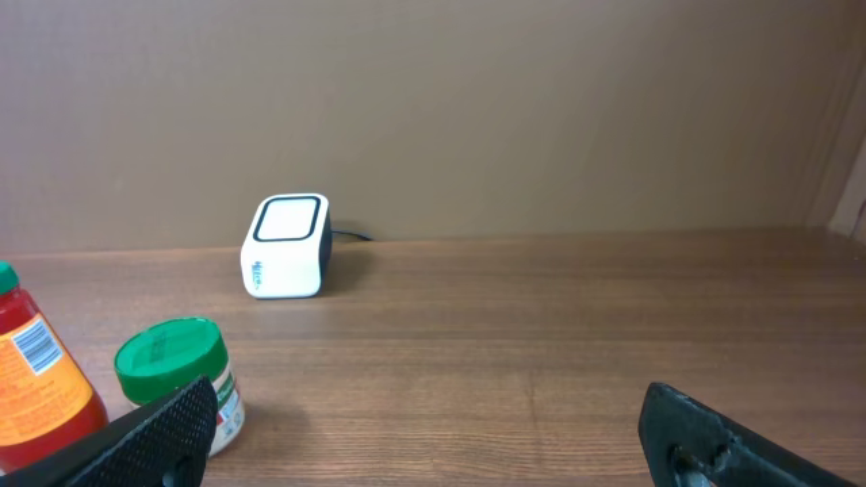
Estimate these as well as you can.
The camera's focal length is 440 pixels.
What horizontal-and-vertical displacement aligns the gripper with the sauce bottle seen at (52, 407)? 23.8cm left; 13.7cm down
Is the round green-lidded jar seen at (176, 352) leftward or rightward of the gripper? left
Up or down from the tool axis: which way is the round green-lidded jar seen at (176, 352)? down
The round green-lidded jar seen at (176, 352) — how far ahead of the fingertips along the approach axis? 15.9cm
